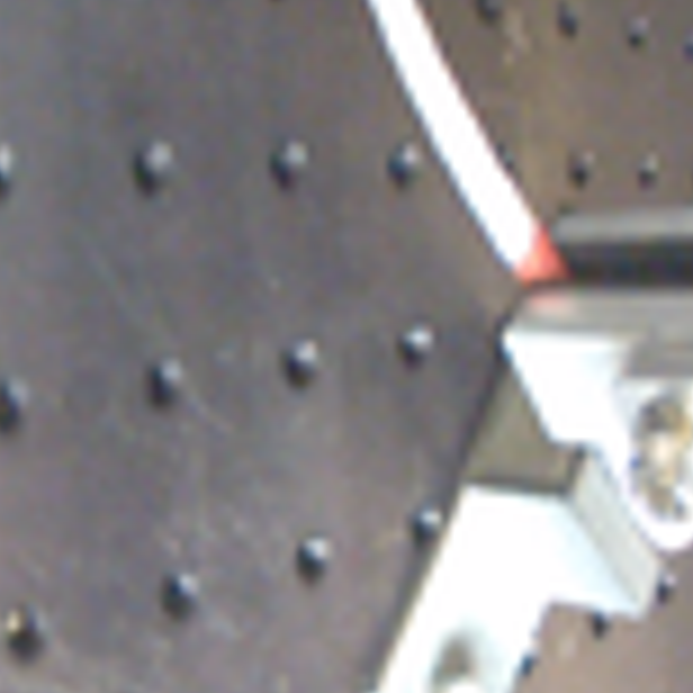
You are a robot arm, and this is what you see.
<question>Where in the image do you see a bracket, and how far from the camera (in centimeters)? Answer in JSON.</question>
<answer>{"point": [526, 562], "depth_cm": 17.4}</answer>
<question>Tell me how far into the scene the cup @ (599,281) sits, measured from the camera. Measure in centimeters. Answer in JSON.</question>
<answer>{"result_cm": null}</answer>
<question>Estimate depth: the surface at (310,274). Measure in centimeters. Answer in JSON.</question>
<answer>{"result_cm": 15.4}</answer>
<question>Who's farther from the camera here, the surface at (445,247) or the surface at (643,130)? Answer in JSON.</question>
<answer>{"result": "surface at (643,130)"}</answer>
